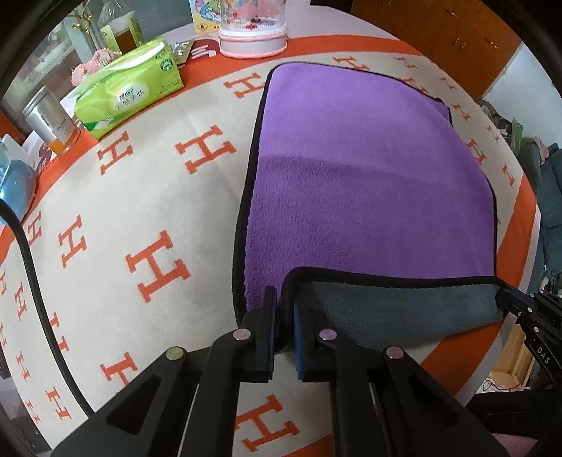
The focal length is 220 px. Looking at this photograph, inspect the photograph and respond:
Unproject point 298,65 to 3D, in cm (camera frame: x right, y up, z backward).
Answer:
(2.5, 22.8, -21.9)

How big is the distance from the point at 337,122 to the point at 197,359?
220mm

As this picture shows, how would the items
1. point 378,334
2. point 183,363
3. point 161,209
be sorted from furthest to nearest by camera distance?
point 161,209 > point 378,334 > point 183,363

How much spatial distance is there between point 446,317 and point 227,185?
223mm

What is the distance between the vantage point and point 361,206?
0.164 m

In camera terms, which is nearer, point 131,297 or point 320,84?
point 131,297

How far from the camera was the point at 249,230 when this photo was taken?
0.155 metres

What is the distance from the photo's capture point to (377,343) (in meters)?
0.133

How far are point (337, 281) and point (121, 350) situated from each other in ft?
0.601

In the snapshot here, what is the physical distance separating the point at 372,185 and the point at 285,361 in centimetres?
15.7

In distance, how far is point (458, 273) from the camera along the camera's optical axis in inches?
5.95

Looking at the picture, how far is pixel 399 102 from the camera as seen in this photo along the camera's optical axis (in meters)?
0.210

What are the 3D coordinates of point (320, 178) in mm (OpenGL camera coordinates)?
(33, 48, -169)

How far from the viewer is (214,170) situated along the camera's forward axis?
17.4cm

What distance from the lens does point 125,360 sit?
0.125m

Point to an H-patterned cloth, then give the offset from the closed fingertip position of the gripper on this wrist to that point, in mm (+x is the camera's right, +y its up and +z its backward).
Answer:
[148,197], offset (-117, 71, -34)

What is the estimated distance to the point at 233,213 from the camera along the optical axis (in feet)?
0.540
